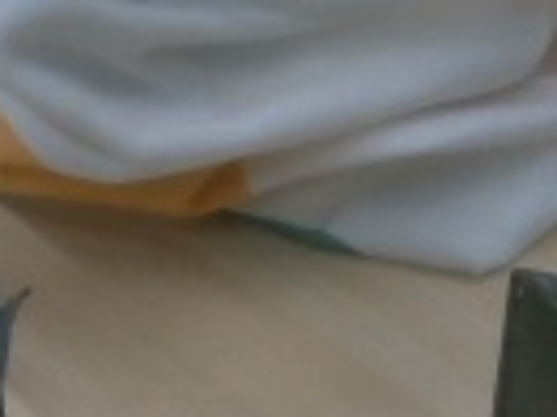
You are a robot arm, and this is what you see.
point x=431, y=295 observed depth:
22.0 centimetres.
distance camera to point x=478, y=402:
20.1 centimetres.
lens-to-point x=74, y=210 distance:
23.4 centimetres.
